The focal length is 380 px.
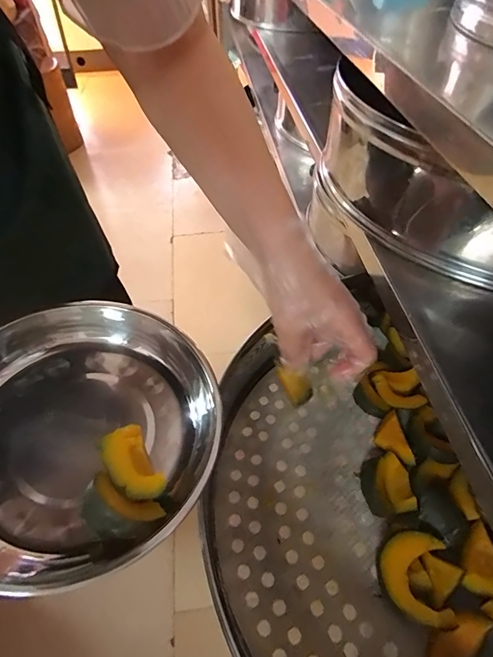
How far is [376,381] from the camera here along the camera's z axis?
480 mm

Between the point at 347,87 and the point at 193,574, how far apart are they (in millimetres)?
850

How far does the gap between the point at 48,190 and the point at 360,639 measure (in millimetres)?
563

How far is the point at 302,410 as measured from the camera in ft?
1.577

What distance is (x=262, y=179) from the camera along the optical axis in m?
0.313

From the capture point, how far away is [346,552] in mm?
377

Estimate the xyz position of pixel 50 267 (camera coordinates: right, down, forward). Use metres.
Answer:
(-0.247, -0.077, 0.483)

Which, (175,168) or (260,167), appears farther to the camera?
(175,168)

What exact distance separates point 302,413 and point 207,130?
33.1 cm

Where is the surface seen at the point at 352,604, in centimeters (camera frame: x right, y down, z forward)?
(9.7, 25.2, 35.0)

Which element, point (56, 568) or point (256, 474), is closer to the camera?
point (56, 568)

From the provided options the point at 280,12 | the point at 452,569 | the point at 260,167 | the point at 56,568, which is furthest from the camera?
the point at 280,12

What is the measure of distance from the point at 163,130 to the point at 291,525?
0.401 meters

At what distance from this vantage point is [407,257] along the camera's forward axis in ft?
1.382

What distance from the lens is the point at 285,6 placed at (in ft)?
3.539

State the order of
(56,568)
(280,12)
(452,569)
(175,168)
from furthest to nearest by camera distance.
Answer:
1. (175,168)
2. (280,12)
3. (452,569)
4. (56,568)

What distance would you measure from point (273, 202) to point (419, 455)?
31.1 centimetres

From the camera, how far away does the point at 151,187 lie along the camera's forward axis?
1.905 metres

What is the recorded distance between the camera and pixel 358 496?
16.13 inches

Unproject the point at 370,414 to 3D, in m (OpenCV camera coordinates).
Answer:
(0.152, 0.105, 0.471)

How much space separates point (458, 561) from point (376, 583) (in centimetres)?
7.8

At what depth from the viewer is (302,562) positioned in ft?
1.224

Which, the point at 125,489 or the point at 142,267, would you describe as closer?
the point at 125,489
